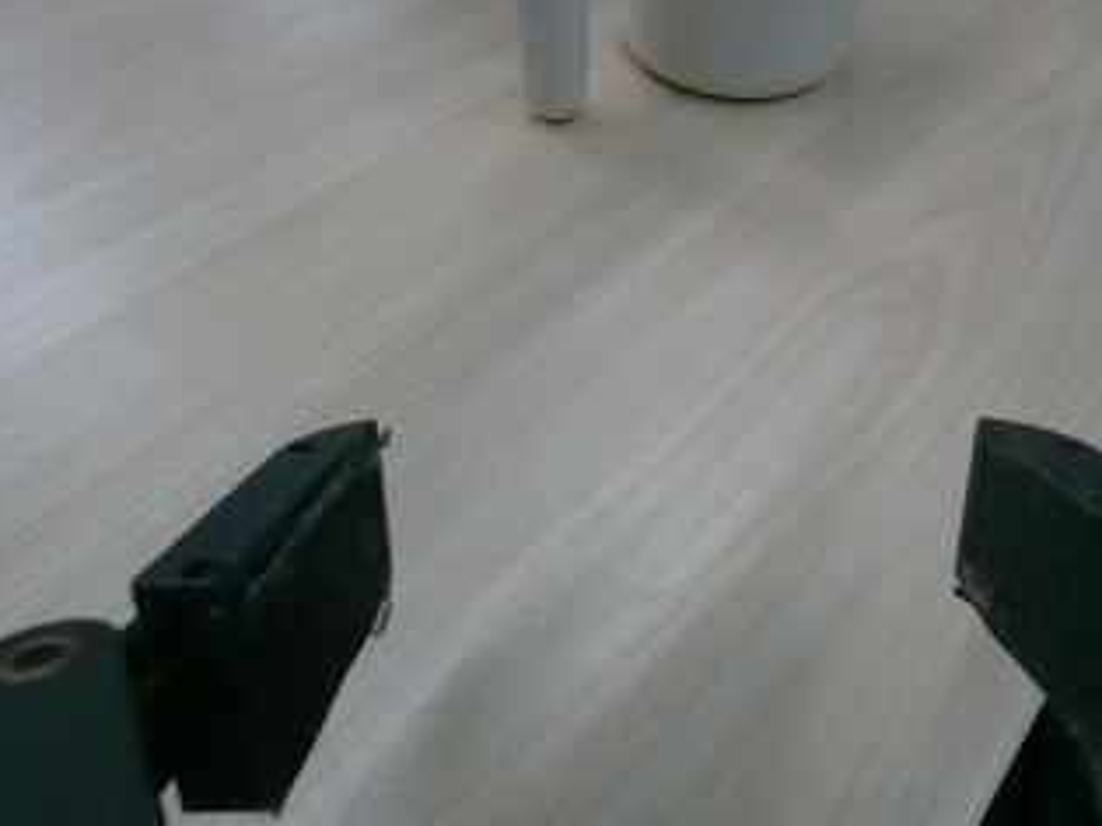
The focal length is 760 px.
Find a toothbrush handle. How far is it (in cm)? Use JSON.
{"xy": [561, 64], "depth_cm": 19.5}
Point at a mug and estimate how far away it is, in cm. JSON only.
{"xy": [746, 43], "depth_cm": 20.1}
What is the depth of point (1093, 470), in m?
0.079
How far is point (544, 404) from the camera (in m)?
0.155
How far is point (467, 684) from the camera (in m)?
0.122
